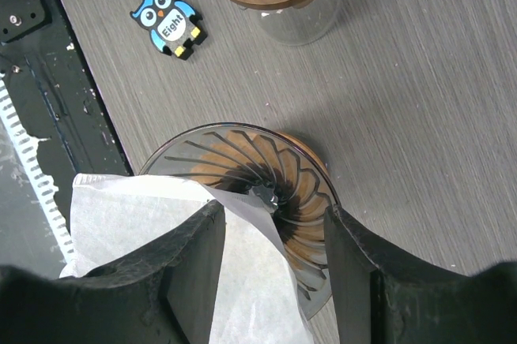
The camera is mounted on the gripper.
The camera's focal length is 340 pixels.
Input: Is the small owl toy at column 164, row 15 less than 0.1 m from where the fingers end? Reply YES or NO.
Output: NO
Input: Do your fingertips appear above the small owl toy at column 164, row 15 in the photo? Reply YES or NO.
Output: NO
